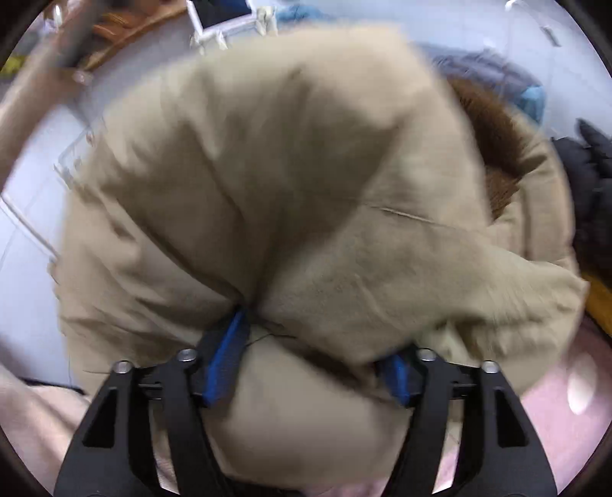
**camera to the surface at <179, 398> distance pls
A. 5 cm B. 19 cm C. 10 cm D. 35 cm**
A.

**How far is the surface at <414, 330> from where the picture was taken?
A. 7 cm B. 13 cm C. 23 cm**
A.

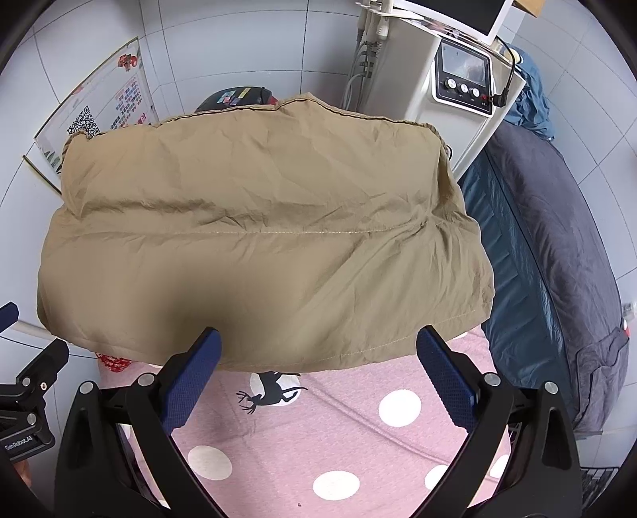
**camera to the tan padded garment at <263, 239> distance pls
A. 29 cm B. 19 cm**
B.

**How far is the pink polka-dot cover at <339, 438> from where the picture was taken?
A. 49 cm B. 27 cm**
B.

